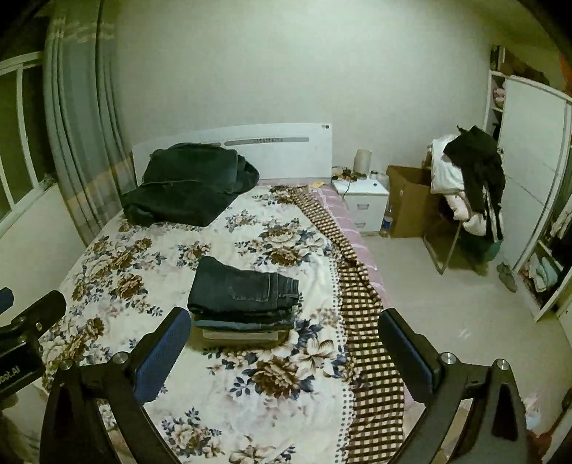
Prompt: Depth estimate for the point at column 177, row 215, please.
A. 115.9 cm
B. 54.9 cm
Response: A

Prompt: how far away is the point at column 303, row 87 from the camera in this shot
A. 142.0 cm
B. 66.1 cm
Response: A

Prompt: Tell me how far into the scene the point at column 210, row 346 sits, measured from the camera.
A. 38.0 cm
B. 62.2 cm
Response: B

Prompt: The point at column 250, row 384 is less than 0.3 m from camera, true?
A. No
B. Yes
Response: A

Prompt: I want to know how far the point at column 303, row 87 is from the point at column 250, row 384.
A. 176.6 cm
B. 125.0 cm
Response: A

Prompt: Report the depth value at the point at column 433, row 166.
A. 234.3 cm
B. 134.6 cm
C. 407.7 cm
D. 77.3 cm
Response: B

